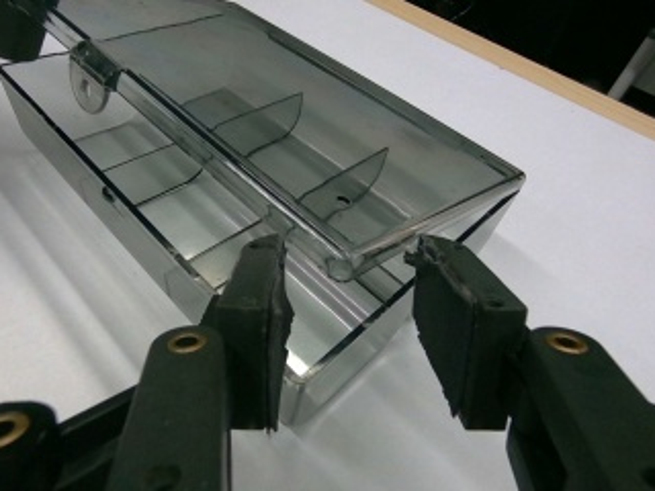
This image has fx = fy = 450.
Tell me how far it is between point [82, 213] and the lid at [291, 93].
A) 12.3 cm B) 25.0 cm
Answer: A
Okay, point [58, 205] versus the lid at [291, 93]: which one's closer to the camera?
A) point [58, 205] B) the lid at [291, 93]
Answer: A
Point [287, 129] is less than 30 cm from camera, true?
A) Yes B) No
Answer: A
Is point [606, 162] in front of point [82, 213], as seen from the camera?
A) No B) Yes
Answer: A
distance camera point [197, 54]
A) 80.5 cm B) 12.9 cm C) 23.7 cm D) 43.7 cm
Answer: C
Where along the depth axis is point [326, 426], counting from the camera?
A) 14.7 cm B) 57.2 cm C) 29.0 cm D) 7.4 cm
Answer: A
